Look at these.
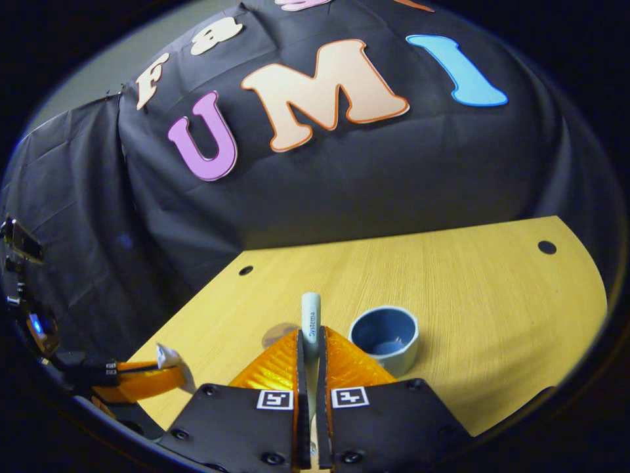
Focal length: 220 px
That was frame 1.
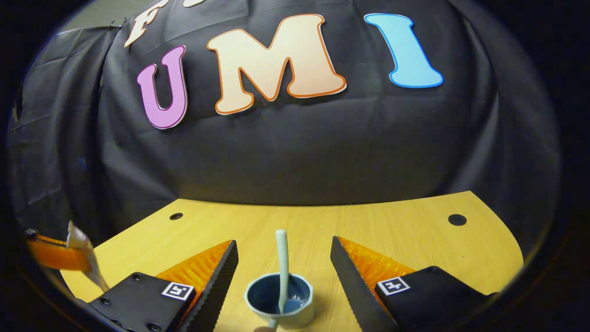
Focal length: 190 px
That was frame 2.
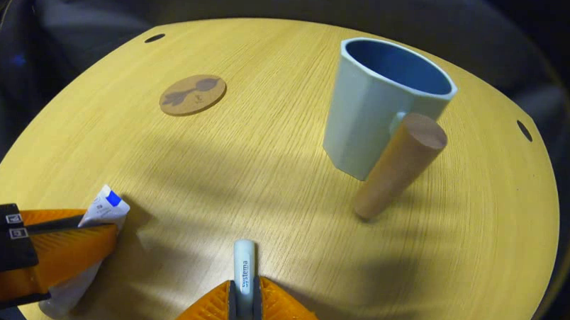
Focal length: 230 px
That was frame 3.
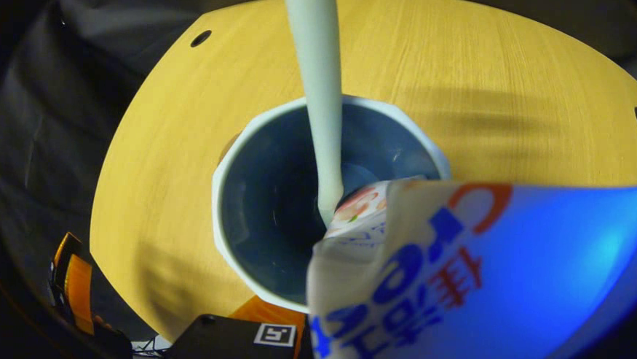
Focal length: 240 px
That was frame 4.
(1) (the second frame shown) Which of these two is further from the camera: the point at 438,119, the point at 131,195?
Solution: point at 131,195
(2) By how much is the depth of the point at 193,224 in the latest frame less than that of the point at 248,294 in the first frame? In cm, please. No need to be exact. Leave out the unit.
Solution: 30
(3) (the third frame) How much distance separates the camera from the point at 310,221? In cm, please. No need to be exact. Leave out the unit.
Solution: 17
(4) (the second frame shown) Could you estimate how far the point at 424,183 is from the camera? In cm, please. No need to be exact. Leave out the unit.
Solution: 48
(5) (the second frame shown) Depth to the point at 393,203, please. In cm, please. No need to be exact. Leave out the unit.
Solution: 50
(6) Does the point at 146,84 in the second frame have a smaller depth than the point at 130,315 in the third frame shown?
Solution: No.
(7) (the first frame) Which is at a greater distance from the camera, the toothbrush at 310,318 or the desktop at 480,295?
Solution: desktop
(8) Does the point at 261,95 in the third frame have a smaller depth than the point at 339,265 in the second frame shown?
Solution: No.
